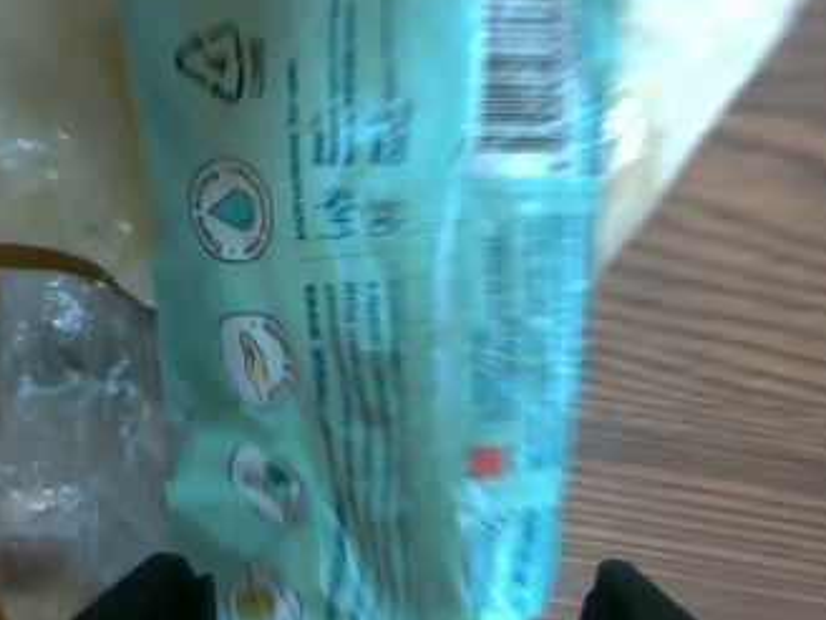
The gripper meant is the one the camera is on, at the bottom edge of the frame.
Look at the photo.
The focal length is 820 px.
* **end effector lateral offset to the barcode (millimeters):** 22 right
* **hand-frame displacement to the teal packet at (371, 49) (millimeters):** 1 left / 56 up / 40 forward
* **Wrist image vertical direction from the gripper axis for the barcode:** up
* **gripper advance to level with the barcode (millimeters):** 53
